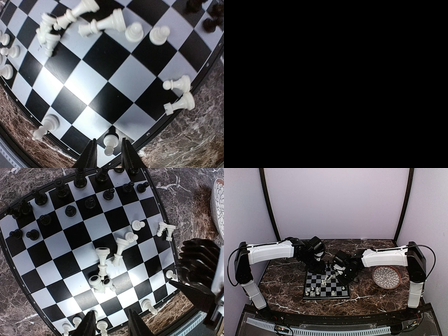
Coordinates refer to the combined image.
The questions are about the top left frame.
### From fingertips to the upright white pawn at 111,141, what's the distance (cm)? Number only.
2.0

